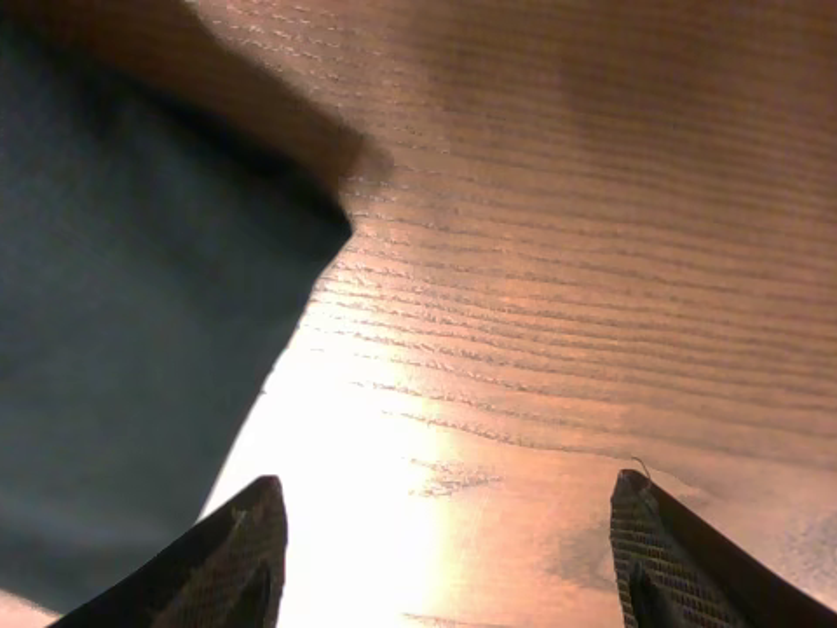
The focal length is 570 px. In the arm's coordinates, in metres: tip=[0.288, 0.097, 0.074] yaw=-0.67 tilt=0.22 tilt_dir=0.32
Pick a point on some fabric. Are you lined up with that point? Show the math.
Fabric: pixel (119, 243)
Going straight down, the gripper lands at: (412, 354)
Error right in the image ≈ -0.081 m
Error up in the image ≈ 0.036 m
Image right, in the arm's axes = (cos(yaw), sin(yaw)) = (cos(-0.67), sin(-0.67)) = (0.784, -0.621)
Image up, in the arm's axes = (-sin(yaw), cos(yaw)) = (0.621, 0.784)
Move = error right × image right + error up × image up = -0.081 × (0.784, -0.621) + 0.036 × (0.621, 0.784) = (-0.041, 0.079) m
New position = tip + move = (0.288, 0.097) + (-0.041, 0.079) = (0.247, 0.176) m
Length of the move = √((-0.041)² + 0.079²) = 0.089 m
Lined up (within 0.02 m)? 0.089 ≥ 0.02, so no
